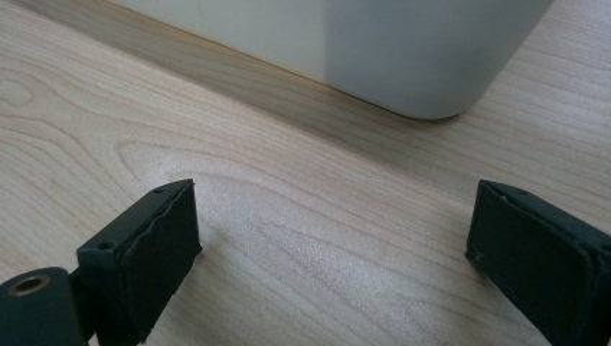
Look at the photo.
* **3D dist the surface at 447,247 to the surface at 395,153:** 37 mm
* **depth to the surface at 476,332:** 87 mm
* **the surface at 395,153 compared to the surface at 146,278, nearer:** the surface at 146,278
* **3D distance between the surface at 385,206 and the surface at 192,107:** 88 mm
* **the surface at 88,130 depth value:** 128 mm
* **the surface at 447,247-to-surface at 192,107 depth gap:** 33 mm
